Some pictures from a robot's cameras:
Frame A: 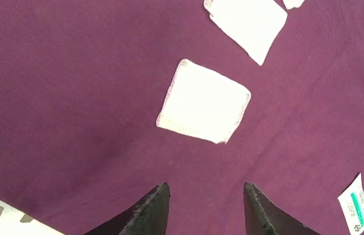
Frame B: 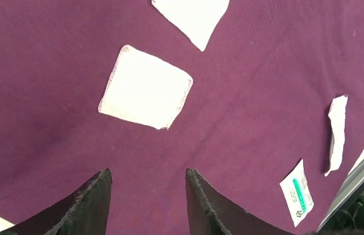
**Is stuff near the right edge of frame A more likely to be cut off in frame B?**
No

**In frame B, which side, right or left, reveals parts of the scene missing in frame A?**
Right

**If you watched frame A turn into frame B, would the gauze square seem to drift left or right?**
Left

